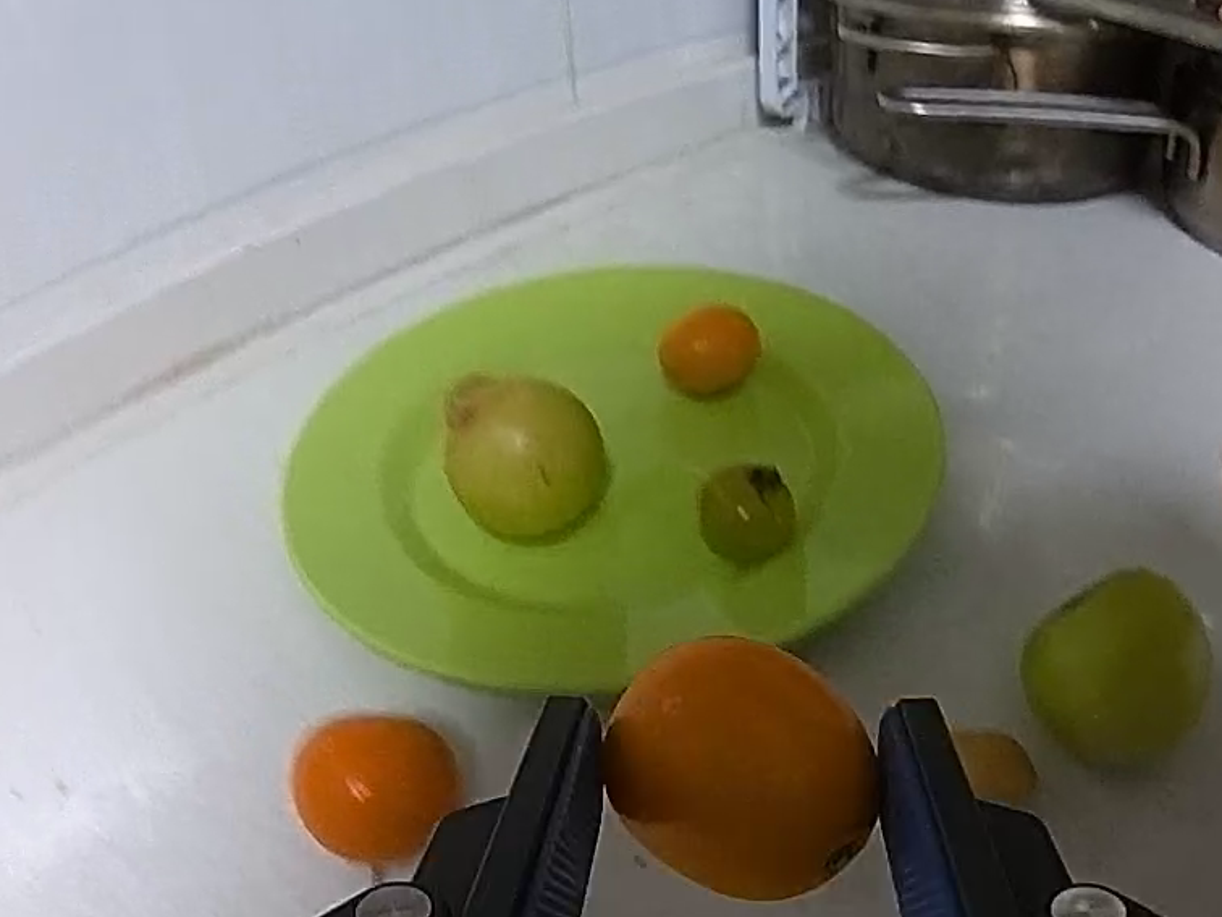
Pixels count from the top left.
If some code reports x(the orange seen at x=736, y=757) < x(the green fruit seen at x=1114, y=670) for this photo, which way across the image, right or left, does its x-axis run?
right
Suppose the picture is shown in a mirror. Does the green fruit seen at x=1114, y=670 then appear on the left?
yes
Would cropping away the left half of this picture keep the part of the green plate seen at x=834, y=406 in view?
yes
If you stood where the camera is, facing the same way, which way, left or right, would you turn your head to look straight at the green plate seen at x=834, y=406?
right
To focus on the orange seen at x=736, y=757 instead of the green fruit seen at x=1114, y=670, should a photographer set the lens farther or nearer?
nearer
